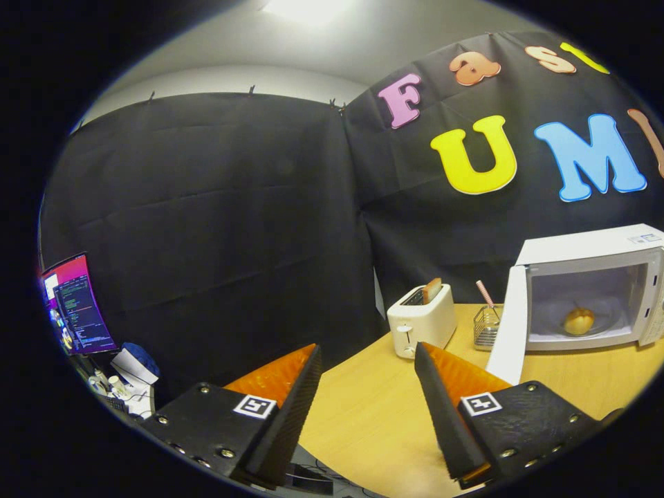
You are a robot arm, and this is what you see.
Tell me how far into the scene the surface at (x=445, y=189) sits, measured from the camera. approximately 73.6 centimeters
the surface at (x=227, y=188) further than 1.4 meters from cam no
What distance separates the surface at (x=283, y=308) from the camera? approximately 78.3 centimeters
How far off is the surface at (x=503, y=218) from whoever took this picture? approximately 58.1 centimeters
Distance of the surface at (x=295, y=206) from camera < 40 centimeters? no
